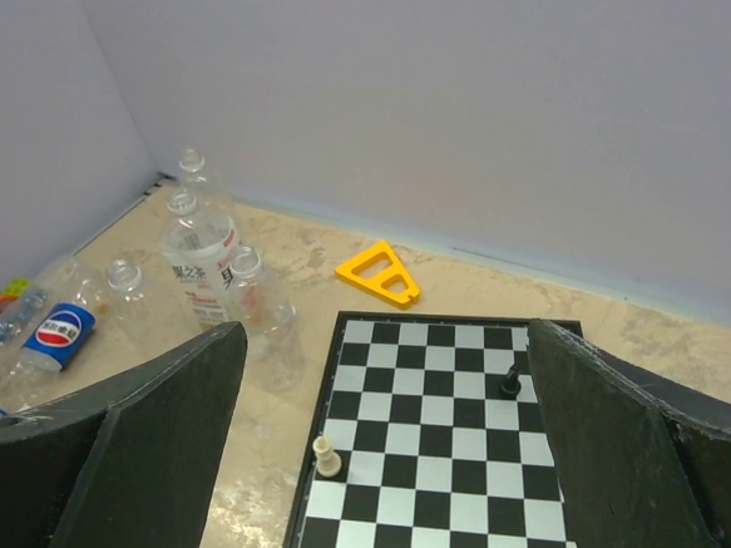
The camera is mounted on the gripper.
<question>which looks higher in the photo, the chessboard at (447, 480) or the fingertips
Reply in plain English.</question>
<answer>In the photo, the fingertips appear higher than the chessboard at (447, 480).</answer>
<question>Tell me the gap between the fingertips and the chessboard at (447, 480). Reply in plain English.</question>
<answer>My estimate: 406 millimetres.</answer>
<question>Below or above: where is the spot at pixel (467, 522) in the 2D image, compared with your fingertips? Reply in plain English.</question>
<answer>In the 2D image, the spot at pixel (467, 522) is below the fingertips.</answer>
